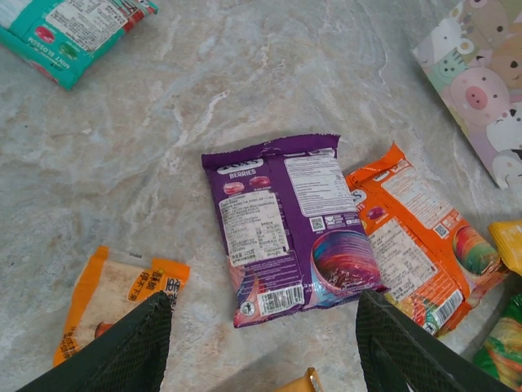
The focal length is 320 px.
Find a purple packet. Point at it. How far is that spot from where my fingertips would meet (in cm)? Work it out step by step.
Where the fingertips would meet: pixel (264, 307), depth ≈ 9.6 cm
Purple packet: pixel (285, 229), depth ≈ 26.4 cm
Forward = object depth − fingertip depth = 26.4 − 9.6 = 16.8 cm
Right of the fingertips ≈ 2.0 cm
Down from the fingertips ≈ -0.7 cm
Straight-line distance = √(forward² + right² + down²) = √(16.8² + 2.0² + (-0.7)²) = 16.9 cm
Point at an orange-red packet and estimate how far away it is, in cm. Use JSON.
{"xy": [416, 237], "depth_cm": 29.1}
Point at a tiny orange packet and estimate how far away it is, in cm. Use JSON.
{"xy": [114, 298], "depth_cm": 23.1}
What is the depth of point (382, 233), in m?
0.291
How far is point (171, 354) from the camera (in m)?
0.237
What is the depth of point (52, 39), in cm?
29.9
